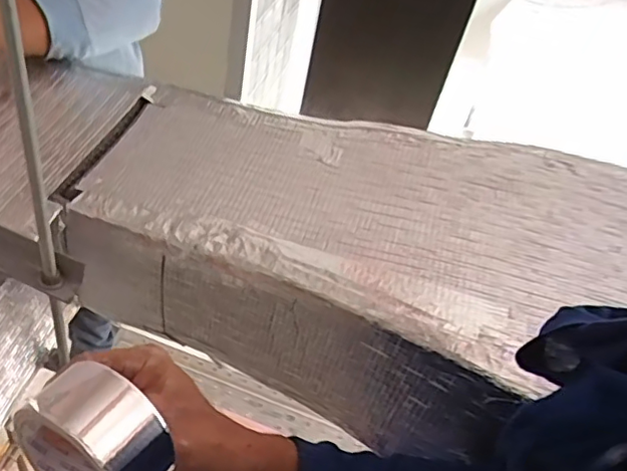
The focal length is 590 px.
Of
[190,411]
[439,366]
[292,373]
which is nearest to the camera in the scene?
[190,411]

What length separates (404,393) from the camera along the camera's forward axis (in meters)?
0.48

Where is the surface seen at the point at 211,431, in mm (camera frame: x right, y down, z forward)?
(-66, 126, 368)

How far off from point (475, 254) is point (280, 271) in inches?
6.33

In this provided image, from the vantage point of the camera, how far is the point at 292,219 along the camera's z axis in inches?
20.81

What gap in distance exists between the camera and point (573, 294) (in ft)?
1.63

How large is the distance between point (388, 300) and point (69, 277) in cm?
25.0

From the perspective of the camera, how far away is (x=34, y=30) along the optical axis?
61.3cm

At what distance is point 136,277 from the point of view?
0.53m

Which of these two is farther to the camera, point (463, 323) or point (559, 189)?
point (559, 189)

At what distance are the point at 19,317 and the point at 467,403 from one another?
0.36 m

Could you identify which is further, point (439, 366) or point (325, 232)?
point (325, 232)

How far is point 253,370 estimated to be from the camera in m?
0.56

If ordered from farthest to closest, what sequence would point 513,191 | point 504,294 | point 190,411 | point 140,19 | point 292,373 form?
point 140,19 > point 513,191 > point 292,373 > point 504,294 > point 190,411

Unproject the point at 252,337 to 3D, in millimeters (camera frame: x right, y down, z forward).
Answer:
(-55, 92, 528)

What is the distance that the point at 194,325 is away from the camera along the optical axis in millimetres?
545

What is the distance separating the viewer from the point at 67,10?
628 mm

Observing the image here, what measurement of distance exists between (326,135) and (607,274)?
28.0 cm

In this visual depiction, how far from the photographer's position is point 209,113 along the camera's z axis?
641mm

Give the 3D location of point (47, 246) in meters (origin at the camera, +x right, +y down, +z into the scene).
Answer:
(-0.196, 0.007, 0.416)

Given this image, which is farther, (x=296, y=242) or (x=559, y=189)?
(x=559, y=189)

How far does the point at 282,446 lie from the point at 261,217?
207 millimetres

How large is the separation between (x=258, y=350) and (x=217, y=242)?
0.11 m
